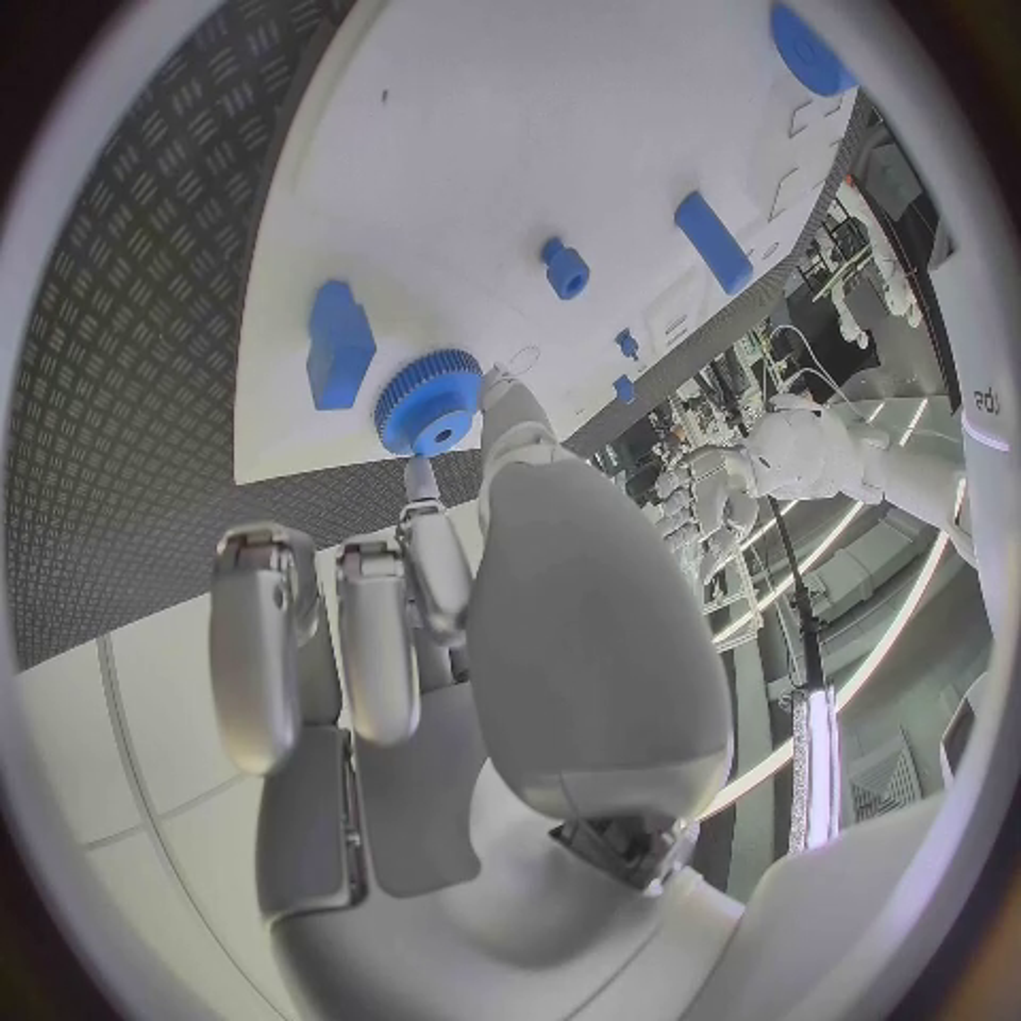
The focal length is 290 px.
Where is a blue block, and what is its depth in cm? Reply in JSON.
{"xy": [341, 343], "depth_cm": 5.9}
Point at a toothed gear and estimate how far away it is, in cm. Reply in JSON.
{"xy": [434, 403], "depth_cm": 12.1}
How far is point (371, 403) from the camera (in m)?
0.124
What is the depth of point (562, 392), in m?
0.249
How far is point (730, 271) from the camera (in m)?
0.078
